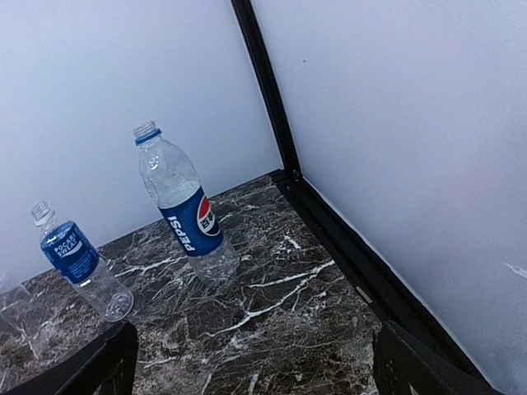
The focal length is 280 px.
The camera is 28.1 centimetres above the table.
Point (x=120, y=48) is 35.4 centimetres above the table.
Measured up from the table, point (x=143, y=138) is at 22.3 centimetres.
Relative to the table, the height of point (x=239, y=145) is 7.1 centimetres.
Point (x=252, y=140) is 6.9 centimetres above the table.
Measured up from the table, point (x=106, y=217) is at 4.5 centimetres.
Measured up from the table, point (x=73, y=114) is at 28.0 centimetres.
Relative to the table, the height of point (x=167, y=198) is 15.2 centimetres.
